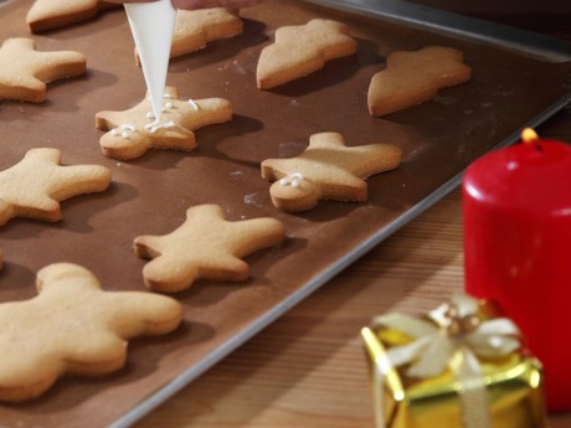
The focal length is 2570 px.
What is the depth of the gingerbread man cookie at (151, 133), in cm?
140.2
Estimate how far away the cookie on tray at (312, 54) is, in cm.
147.9
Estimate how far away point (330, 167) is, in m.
1.343
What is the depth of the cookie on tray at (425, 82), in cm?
144.3
